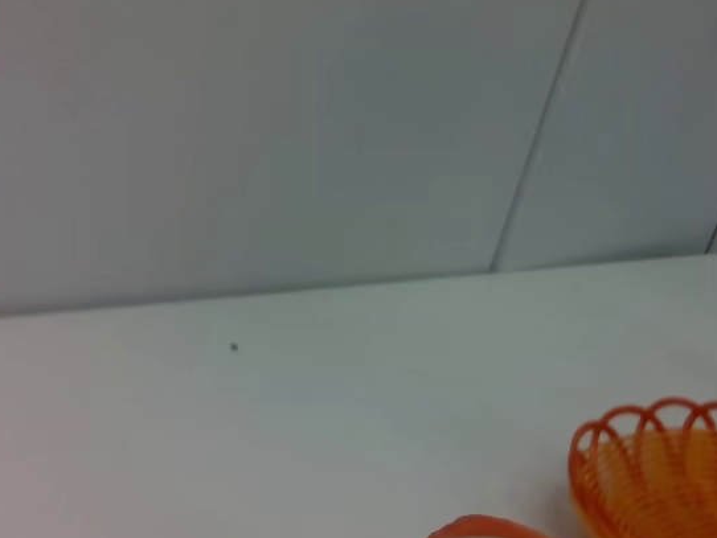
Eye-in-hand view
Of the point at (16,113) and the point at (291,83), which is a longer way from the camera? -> the point at (291,83)
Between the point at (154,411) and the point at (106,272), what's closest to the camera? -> the point at (154,411)
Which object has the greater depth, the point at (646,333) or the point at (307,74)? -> the point at (646,333)
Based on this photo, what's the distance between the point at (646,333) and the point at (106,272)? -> approx. 40.8 centimeters
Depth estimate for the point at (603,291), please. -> approx. 70.1 centimeters
